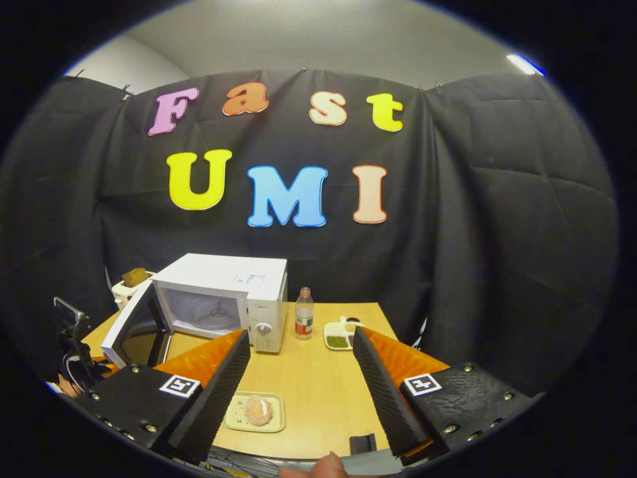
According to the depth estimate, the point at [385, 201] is 95 centimetres from the camera.
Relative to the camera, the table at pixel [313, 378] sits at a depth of 45 centimetres.
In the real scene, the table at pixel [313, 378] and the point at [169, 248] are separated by 89 centimetres, point to point.
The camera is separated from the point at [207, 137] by 77 centimetres.
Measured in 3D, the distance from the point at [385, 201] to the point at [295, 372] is 86 centimetres.
